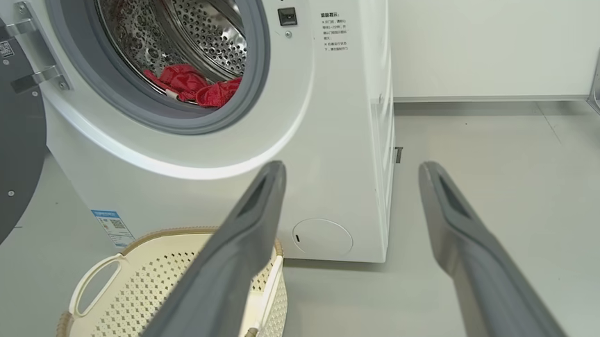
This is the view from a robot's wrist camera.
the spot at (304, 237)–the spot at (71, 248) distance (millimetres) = 610
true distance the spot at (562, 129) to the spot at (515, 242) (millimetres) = 509
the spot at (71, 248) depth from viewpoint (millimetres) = 874
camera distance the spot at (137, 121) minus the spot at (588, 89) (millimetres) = -288
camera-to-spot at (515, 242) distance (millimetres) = 631
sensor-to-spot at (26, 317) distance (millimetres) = 719
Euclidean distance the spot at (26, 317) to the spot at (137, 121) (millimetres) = 483
